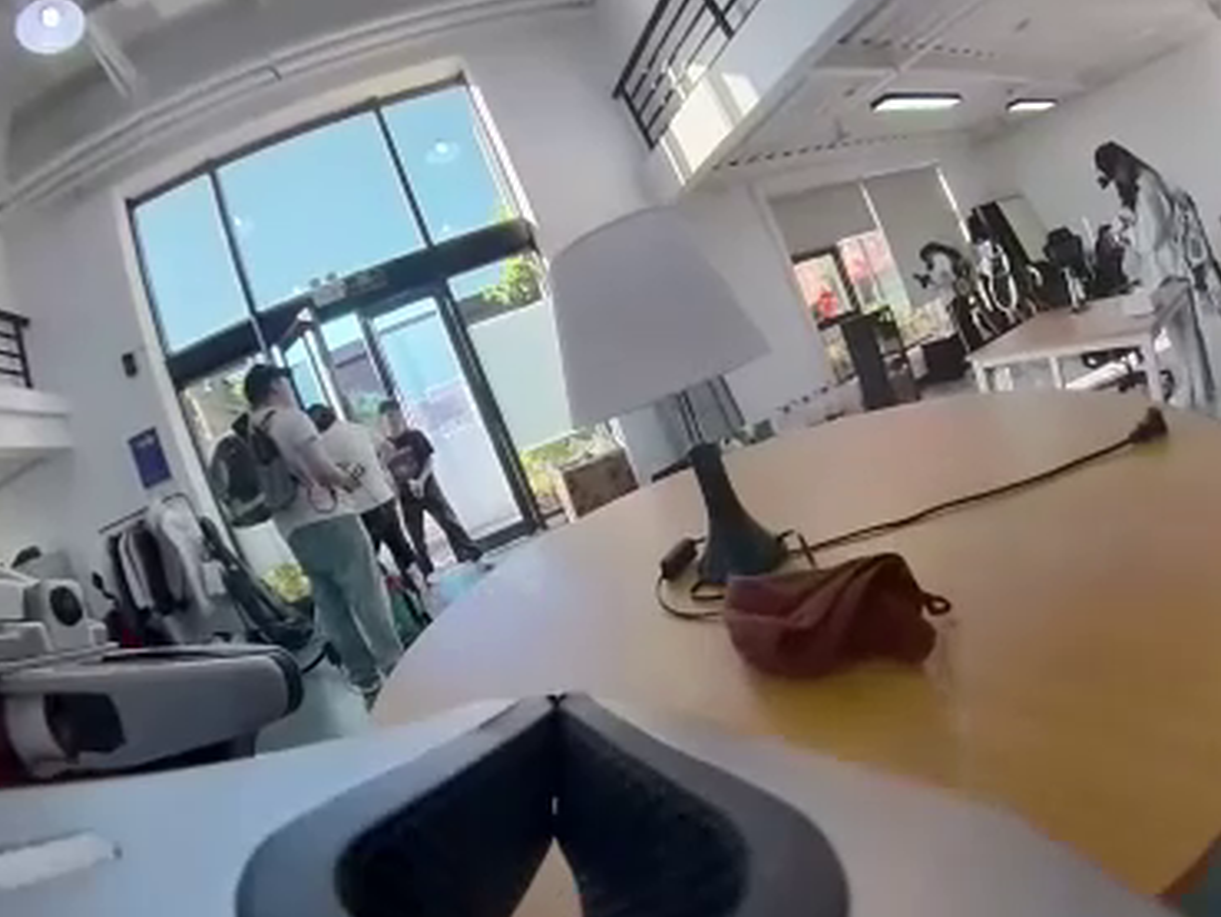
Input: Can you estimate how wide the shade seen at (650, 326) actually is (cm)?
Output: 14.8 centimetres
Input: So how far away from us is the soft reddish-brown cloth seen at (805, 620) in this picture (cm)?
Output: 27.5 centimetres
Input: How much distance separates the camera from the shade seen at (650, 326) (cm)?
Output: 39.2 centimetres
